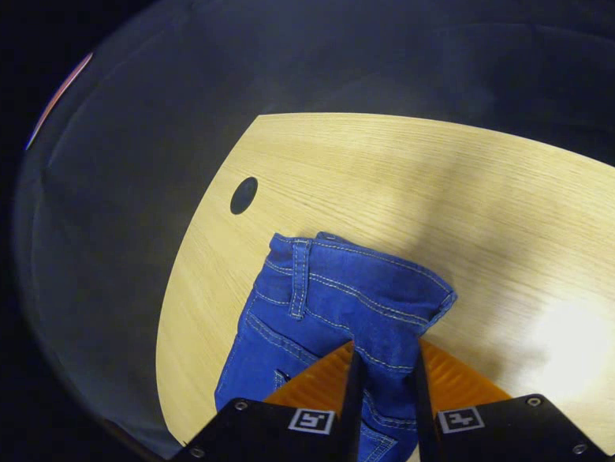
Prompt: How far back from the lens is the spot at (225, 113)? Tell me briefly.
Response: About 13 inches from the camera.

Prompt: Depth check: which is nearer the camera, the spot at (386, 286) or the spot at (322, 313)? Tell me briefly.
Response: Should be the spot at (386, 286).

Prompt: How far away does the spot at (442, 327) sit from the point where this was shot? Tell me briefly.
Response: That's 5 inches.

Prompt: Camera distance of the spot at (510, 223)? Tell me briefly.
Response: The spot at (510, 223) sits about 4 inches away.

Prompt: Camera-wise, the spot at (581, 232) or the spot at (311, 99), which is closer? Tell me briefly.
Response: The spot at (581, 232), it seems.

